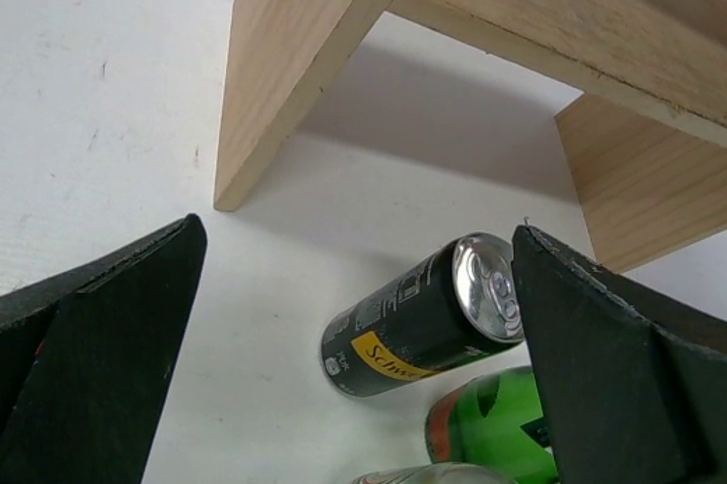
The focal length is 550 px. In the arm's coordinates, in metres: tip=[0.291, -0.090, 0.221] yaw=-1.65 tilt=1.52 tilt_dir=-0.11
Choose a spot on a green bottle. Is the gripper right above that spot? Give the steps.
Green bottle: at (489, 423)
Where the gripper would land: (171, 395)
Offset right in the picture ≈ 0.168 m
Offset up in the picture ≈ -0.005 m
Picture right, in the arm's axes = (cos(yaw), sin(yaw)) = (cos(-1.65), sin(-1.65)) = (-0.079, -0.997)
Picture up, in the arm's axes = (-sin(yaw), cos(yaw)) = (0.997, -0.079)
Move = offset right * picture right + offset up * picture up = 0.168 * (-0.079, -0.997) + (-0.005) * (0.997, -0.079) = (-0.018, -0.167) m
Goal = tip + move = (0.291, -0.090) + (-0.018, -0.167) = (0.273, -0.257) m
Length of the move = sqrt((-0.018)^2 + (-0.167)^2) = 0.168 m
Lined up (within 0.02 m)? 0.168 >= 0.02, so no
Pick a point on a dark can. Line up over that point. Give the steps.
Dark can: at (450, 313)
Where the gripper would land: (171, 395)
Offset right in the picture ≈ 0.089 m
Offset up in the picture ≈ 0.021 m
Picture right, in the arm's axes = (cos(yaw), sin(yaw)) = (cos(-1.65), sin(-1.65)) = (-0.079, -0.997)
Picture up, in the arm's axes = (-sin(yaw), cos(yaw)) = (0.997, -0.079)
Move = offset right * picture right + offset up * picture up = 0.089 * (-0.079, -0.997) + 0.021 * (0.997, -0.079) = (0.014, -0.090) m
Goal = tip + move = (0.291, -0.090) + (0.014, -0.090) = (0.305, -0.180) m
Length of the move = sqrt(0.014^2 + (-0.090)^2) = 0.091 m
Lined up before the move (within 0.02 m)? 0.091 >= 0.02, so no
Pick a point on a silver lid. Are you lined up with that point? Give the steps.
Silver lid: at (483, 255)
Where the gripper would land: (171, 395)
Offset right in the picture ≈ 0.102 m
Offset up in the picture ≈ 0.048 m
Picture right, in the arm's axes = (cos(yaw), sin(yaw)) = (cos(-1.65), sin(-1.65)) = (-0.079, -0.997)
Picture up, in the arm's axes = (-sin(yaw), cos(yaw)) = (0.997, -0.079)
Move = offset right * picture right + offset up * picture up = 0.102 * (-0.079, -0.997) + 0.048 * (0.997, -0.079) = (0.040, -0.105) m
Goal = tip + move = (0.291, -0.090) + (0.040, -0.105) = (0.331, -0.195) m
Length of the move = sqrt(0.040^2 + (-0.105)^2) = 0.112 m
Lined up (within 0.02 m)? 0.112 >= 0.02, so no
